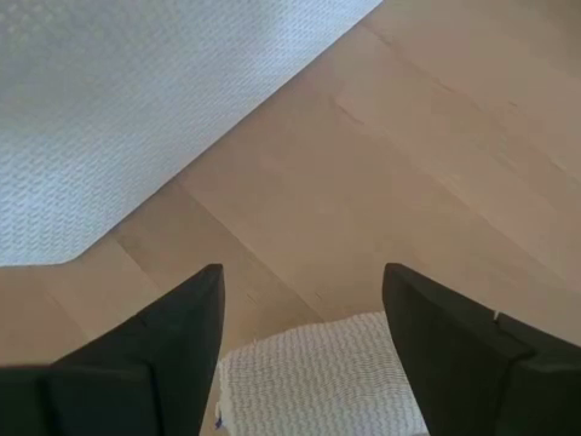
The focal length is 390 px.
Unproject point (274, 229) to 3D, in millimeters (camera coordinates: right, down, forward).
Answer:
(-9, 6, 206)

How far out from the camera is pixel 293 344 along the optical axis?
0.165 metres

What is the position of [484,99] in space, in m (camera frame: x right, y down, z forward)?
(0.103, -0.063, 0.212)

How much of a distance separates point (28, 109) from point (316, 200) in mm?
136

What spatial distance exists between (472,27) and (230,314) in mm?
204

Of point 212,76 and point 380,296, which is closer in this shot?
point 212,76

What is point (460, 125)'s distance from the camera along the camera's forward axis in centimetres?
21.0

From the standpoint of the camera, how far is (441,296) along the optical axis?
8.5cm

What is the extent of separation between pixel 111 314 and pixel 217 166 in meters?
0.096

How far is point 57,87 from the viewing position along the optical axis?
104 millimetres

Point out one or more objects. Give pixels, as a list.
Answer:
- white wrapped roll [320, 376]

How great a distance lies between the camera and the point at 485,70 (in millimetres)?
215

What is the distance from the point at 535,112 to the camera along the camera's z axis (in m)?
0.208

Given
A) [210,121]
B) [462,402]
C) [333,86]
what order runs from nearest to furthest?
[462,402] → [210,121] → [333,86]

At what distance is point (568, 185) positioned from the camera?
199mm

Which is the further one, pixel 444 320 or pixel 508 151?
pixel 508 151

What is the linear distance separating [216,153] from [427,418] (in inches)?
6.67

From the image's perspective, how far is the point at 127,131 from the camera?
142 mm
